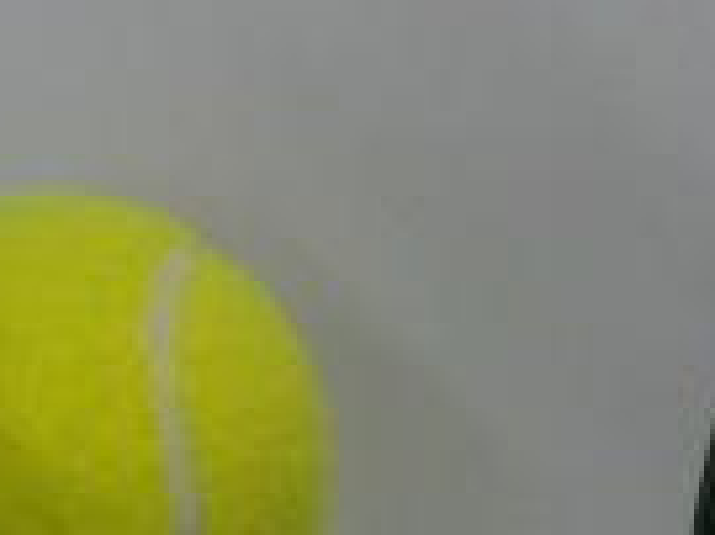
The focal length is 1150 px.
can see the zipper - No
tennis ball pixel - (55, 463)
